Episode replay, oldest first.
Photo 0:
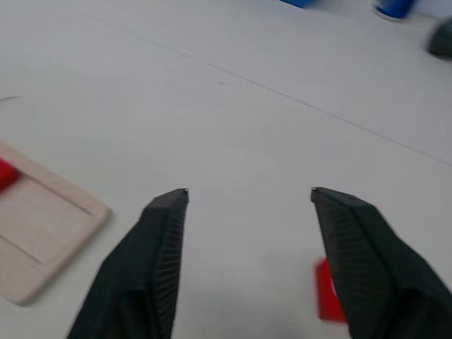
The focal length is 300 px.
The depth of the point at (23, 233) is 14 centimetres.
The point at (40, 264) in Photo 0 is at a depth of 14 centimetres.
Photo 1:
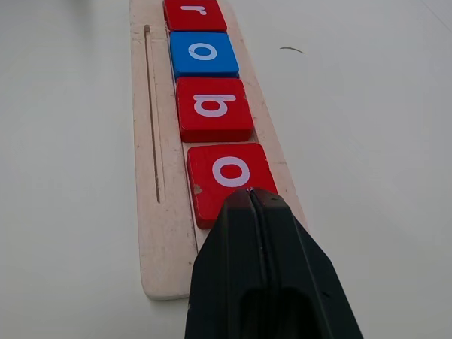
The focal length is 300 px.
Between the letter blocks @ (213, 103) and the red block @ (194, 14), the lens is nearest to the letter blocks.
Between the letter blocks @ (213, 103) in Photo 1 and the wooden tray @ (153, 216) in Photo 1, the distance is 5 centimetres.
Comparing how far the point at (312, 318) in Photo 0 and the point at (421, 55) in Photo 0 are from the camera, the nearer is the point at (312, 318) in Photo 0.
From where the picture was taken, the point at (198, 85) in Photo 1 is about 12 centimetres away.
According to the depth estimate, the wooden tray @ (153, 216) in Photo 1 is 10 centimetres from the camera.
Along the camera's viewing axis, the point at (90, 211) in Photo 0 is 16 centimetres out.
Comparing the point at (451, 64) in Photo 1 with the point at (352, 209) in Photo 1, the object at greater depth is the point at (451, 64) in Photo 1.
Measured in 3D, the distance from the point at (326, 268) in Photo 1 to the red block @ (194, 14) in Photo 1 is 14 centimetres.
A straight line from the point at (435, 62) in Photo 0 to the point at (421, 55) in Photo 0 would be 2 centimetres long.
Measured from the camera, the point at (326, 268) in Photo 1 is 7 centimetres away.
